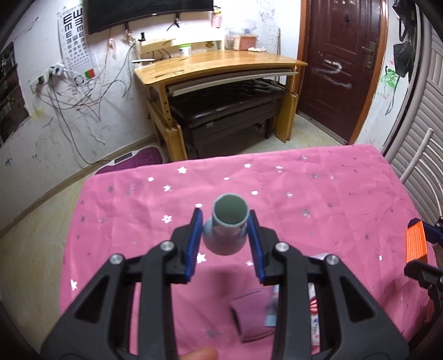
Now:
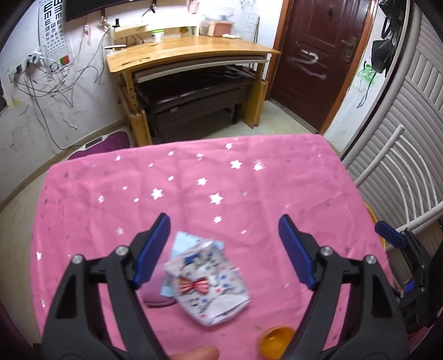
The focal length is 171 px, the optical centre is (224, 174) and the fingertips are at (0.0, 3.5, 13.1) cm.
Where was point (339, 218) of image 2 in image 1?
[402, 221]
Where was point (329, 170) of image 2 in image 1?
[387, 178]
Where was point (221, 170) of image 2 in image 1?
[302, 182]
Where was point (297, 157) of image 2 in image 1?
[361, 167]
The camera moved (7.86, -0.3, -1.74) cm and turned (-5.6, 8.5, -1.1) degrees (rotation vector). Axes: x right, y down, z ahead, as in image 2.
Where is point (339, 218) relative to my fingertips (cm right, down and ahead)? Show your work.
Same point in image 1: (402, 221)
Lens distortion: too large to triangulate
Depth ~ 21.4 cm
Right of the camera ~ 17.7 cm
Down from the camera ~ 6.8 cm
Offset = (right, down, depth) - fingertips = (17.7, 6.8, 21.4) - (0.0, 3.5, 13.1) = (17.7, 3.3, 8.3) cm
Is that point where the fingertips would close? no
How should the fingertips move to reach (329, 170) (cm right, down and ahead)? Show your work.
Same point in image 1: (387, 178)
Lens distortion: too large to triangulate
Depth ~ 27.1 cm
Right of the camera ~ 19.2 cm
Down from the camera ~ -0.7 cm
Offset = (right, down, depth) - fingertips = (19.2, -0.7, 27.1) - (0.0, 3.5, 13.1) = (19.2, -4.2, 14.0) cm
Is that point where the fingertips would close? no
